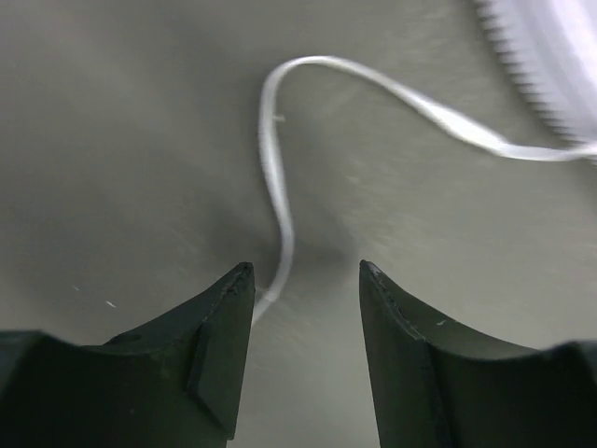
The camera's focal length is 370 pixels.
pixel (122, 358) camera distance: 1.8 in
further back: pixel (352, 234) or pixel (227, 68): pixel (352, 234)
camera depth of pixel (395, 423): 3.5 in
pixel (146, 147) depth from viewpoint: 5.3 in
camera range to pixel (254, 236): 5.9 in
